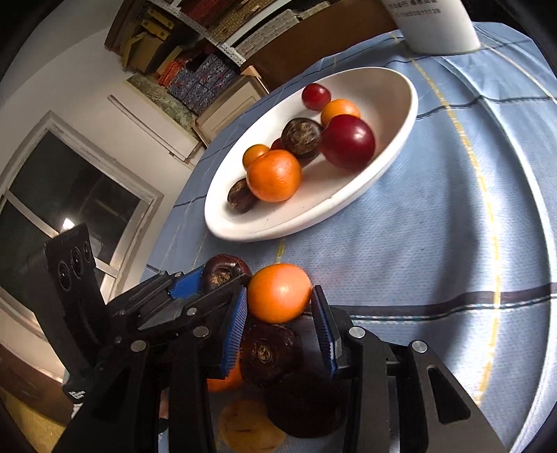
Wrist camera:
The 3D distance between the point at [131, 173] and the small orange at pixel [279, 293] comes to 142.1 cm.
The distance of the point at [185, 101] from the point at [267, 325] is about 170.6 cm.
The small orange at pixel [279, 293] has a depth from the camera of 10.9 cm.
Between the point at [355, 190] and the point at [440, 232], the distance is 5.6 cm.
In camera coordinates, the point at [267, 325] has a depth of 11.9 cm.
